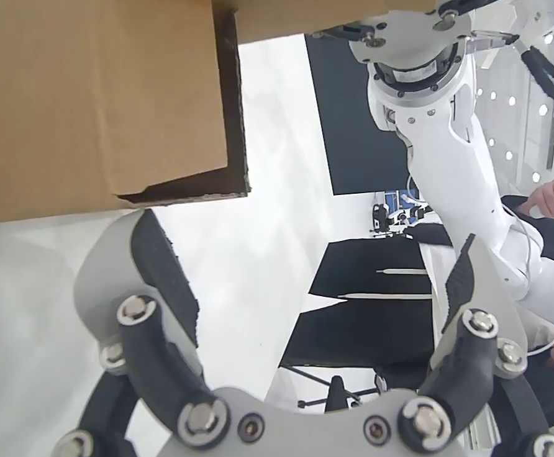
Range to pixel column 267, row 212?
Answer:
36.5 cm.
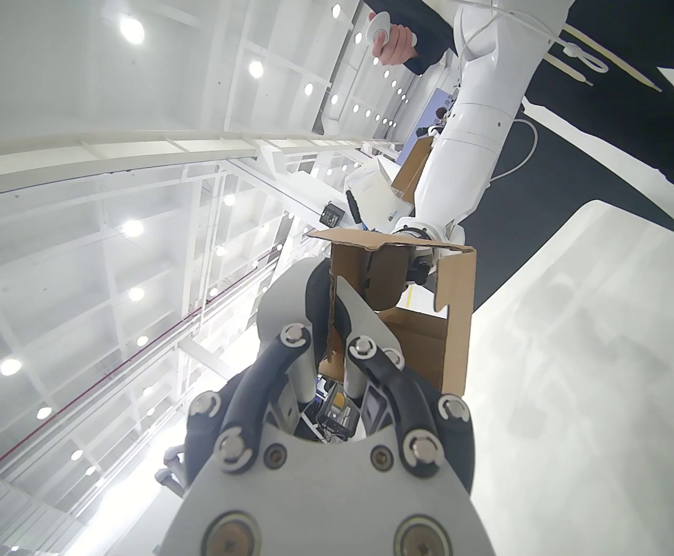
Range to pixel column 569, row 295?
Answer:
34.8 cm.
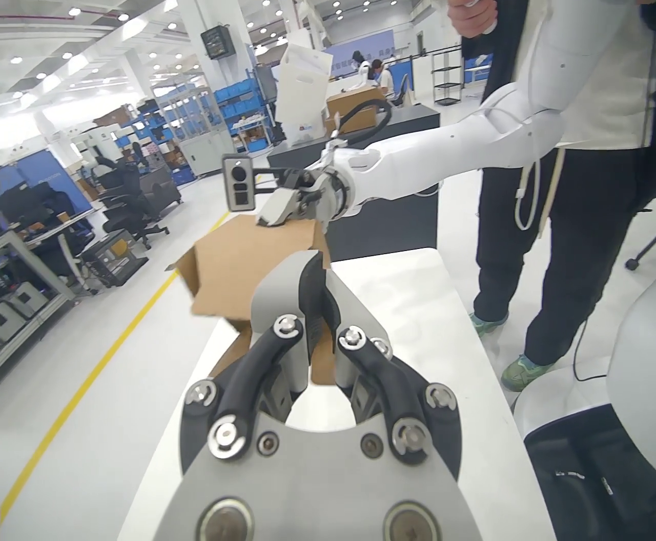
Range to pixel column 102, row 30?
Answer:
503.4 cm.
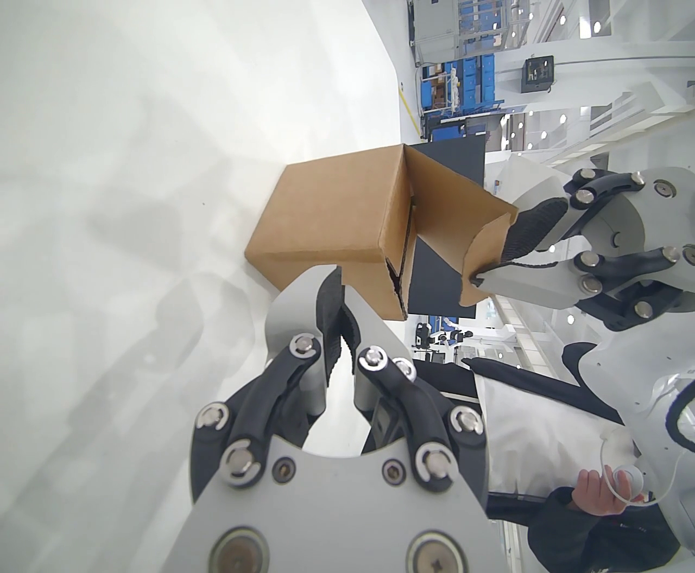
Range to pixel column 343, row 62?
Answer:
27.3 cm.
